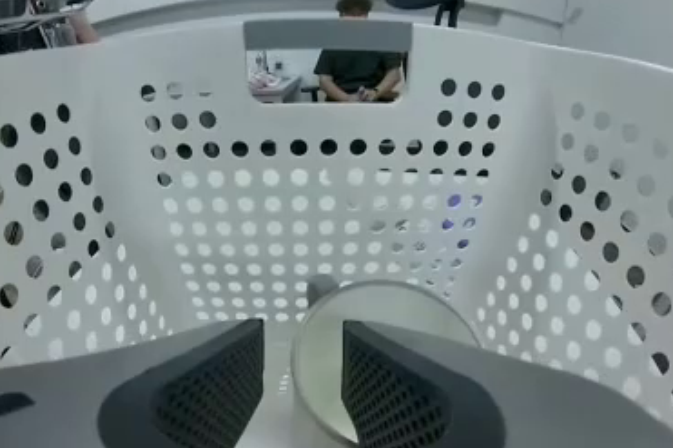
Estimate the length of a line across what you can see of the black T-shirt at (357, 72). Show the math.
Real size ≈ 46.3 cm
Opposite edges: (316, 72), (387, 72)
Size in the image = 387 − 316 = 71 px
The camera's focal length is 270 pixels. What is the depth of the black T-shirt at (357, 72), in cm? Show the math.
Depth = focal length × real size / size in the image = 270 × 46.3 / 71 = 176.1 cm
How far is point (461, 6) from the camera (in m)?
0.492
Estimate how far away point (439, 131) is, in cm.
13.7
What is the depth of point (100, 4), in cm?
212.5
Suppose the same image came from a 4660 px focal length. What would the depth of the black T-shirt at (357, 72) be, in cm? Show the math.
Depth = focal length × real size / size in the image = 4660 × 46.3 / 71 = 3038.8 cm
